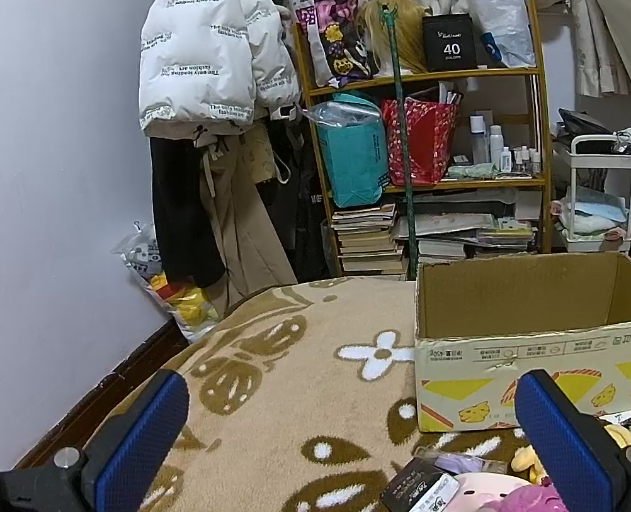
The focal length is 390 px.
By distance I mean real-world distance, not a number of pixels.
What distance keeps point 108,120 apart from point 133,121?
0.10 meters

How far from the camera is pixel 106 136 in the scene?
1.09 metres

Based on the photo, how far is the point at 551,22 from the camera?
3.097 feet

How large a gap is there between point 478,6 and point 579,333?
100.3 centimetres

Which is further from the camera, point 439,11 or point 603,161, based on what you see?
point 439,11

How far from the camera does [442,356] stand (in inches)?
11.11

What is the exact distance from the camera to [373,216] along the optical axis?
3.749ft

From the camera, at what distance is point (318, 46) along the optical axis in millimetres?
984

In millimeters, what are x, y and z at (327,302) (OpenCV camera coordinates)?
(19, 72, 604)

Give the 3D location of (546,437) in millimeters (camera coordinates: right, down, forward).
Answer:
(56, 45, 76)

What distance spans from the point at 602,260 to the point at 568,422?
15.06 inches

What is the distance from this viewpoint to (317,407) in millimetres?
390

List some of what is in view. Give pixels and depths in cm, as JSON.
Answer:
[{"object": "open cardboard box", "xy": [541, 342], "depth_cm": 25.5}, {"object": "cluttered shelf", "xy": [427, 153], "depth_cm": 104.2}]

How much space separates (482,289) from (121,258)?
1.08m

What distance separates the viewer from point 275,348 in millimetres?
514

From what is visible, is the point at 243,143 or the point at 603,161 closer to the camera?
the point at 603,161

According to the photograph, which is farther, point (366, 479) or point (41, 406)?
point (41, 406)

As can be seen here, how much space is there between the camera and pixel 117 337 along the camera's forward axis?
114.3 centimetres
